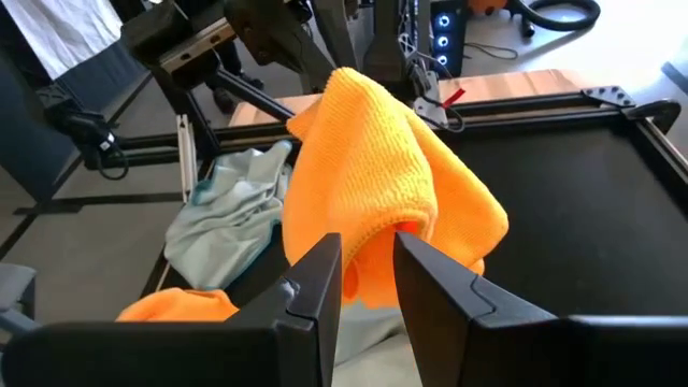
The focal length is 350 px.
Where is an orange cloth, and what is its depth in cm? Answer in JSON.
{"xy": [177, 305], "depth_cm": 41.1}
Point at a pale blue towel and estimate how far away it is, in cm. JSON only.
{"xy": [218, 235], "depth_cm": 52.9}
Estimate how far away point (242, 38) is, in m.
0.195
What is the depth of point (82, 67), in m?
2.561
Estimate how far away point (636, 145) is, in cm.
54.7
